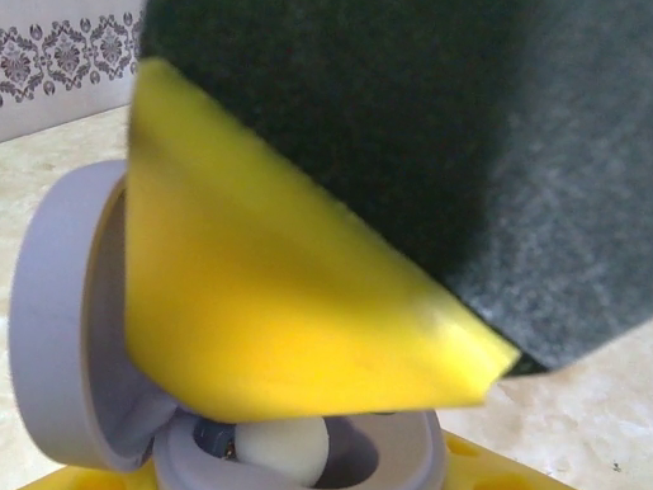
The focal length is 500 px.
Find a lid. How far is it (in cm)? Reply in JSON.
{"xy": [91, 410], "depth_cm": 5.1}
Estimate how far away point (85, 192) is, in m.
0.054
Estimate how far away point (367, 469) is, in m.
0.064
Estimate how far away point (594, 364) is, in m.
0.311
